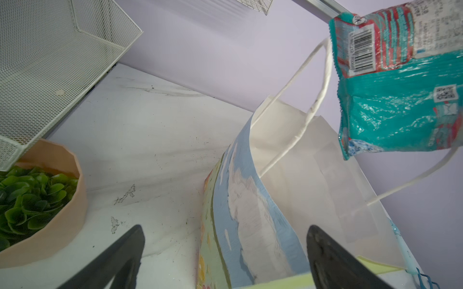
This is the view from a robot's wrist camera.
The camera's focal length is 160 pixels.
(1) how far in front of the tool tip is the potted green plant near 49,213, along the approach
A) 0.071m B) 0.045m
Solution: A)
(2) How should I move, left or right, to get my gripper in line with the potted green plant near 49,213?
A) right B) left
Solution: B)
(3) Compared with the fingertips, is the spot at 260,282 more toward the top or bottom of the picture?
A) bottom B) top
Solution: A)
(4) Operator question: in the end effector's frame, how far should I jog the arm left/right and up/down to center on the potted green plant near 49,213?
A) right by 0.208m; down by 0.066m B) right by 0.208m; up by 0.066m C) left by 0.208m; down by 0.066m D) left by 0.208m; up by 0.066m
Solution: C)
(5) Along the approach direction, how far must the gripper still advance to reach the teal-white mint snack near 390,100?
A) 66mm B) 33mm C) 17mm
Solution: A)
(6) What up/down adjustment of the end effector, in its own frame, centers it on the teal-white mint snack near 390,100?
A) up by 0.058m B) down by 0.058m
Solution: A)
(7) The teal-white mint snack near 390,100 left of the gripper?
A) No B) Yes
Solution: A)
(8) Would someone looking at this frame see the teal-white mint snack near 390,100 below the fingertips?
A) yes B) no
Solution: B)
